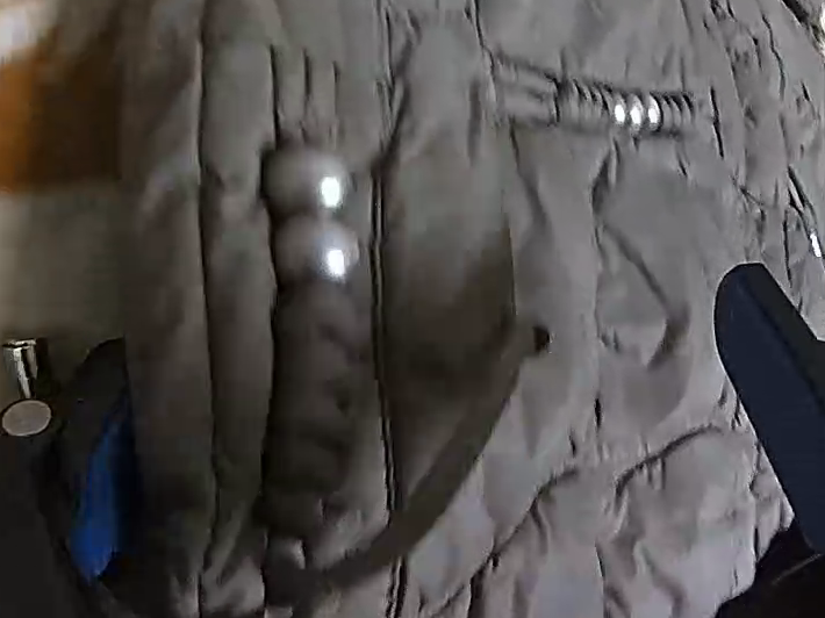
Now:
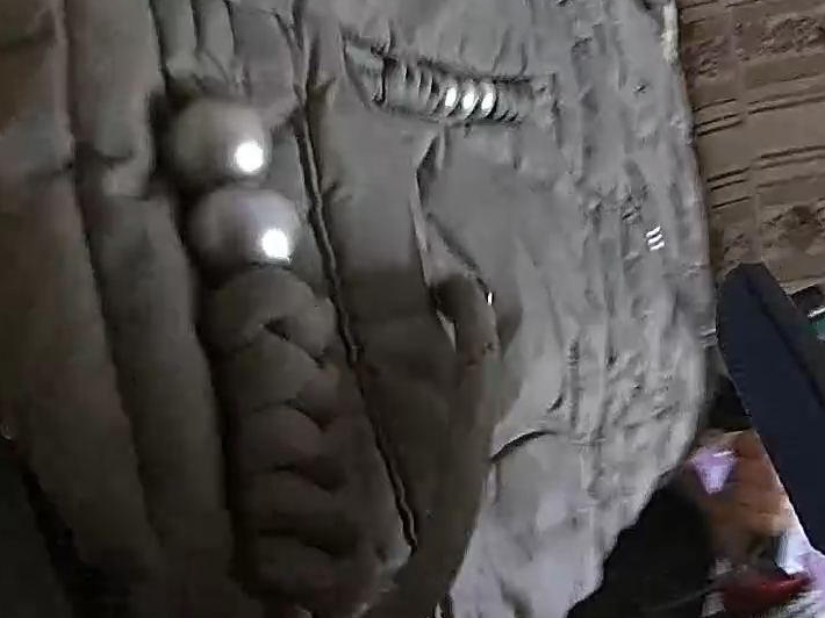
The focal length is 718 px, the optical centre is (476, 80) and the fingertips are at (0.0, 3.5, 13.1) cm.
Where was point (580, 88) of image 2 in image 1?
[741, 101]
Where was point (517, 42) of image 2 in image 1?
[677, 59]
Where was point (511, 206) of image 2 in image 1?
[680, 214]
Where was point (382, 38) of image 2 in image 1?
[554, 64]
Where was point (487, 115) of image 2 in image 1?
[654, 129]
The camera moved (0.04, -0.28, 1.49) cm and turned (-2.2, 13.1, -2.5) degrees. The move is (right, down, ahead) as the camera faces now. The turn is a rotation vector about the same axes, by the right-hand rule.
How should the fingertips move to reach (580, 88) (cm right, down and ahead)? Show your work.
In image 1: (741, 101)
Lens distortion: too large to triangulate
Depth ≈ 31.1 cm
Right of the camera = (x − centre x) × depth ÷ focal length = (580 − 476) × 31.1 ÷ 718 = 4.5 cm
Down from the camera = (y − centre y) × depth ÷ focal length = (88 − 80) × 31.1 ÷ 718 = 0.3 cm
Offset = (right, down, depth) − fingertips = (4.5, 0.3, 31.1) − (0.0, 3.5, 13.1) = (4.5, -3.2, 18.0) cm
Would the fingertips close on that exact spot? no
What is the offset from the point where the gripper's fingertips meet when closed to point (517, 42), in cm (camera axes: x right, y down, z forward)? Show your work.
In image 1: (677, 59)
Lens distortion: small
Without the rotation = (677, 59) rotated by (2.2, -13.1, 2.5) degrees = (509, 37)
Disparity in x = 509 − 517 = -8 px, too small to triangulate
Depth ≈ 22.0 cm
Right of the camera = (x − centre x) × depth ÷ focal length = (517 − 476) × 22.0 ÷ 718 = 1.3 cm
Down from the camera = (y − centre y) × depth ÷ focal length = (42 − 80) × 22.0 ÷ 718 = -1.2 cm
Offset = (right, down, depth) − fingertips = (1.3, -1.2, 22.0) − (0.0, 3.5, 13.1) = (1.3, -4.7, 8.9) cm
Would the fingertips close on that exact spot? no
